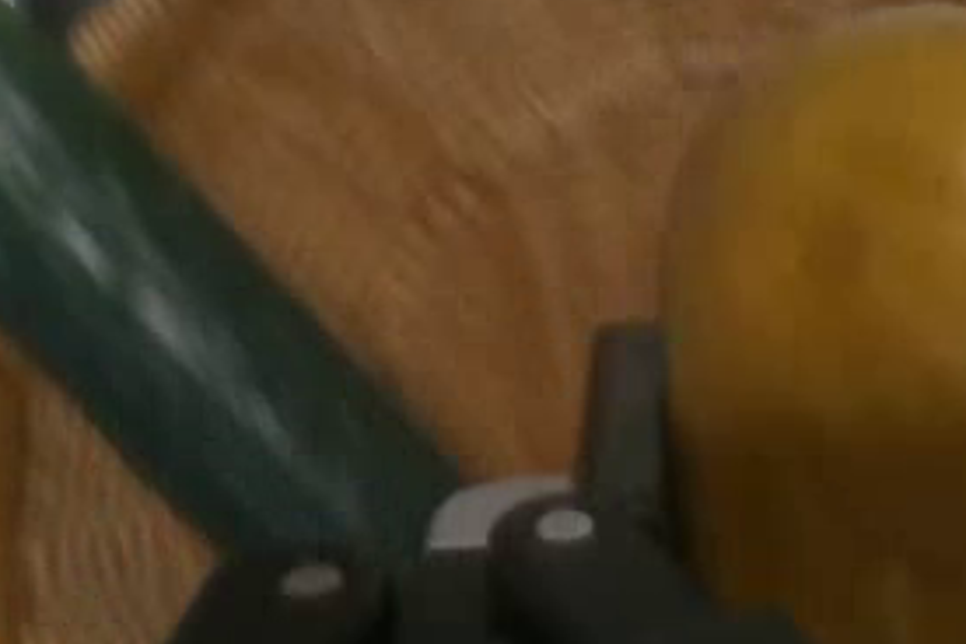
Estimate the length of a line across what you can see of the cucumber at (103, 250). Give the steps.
True size ≈ 3.6 cm
Opposite edges: (16, 337), (181, 175)
Size in the image = √((181 - 16)² + (337 - 175)²) = 231 px
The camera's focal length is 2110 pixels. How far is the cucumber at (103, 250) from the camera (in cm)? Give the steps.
Distance from the camera = focal length × true size / size in the image = 2110 × 3.6 / 231 = 32.9 cm
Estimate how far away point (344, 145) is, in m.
0.412
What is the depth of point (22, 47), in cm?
34.4
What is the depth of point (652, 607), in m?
0.121
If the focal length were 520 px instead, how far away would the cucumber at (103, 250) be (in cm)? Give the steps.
Distance from the camera = focal length × true size / size in the image = 520 × 3.6 / 231 = 8.1 cm
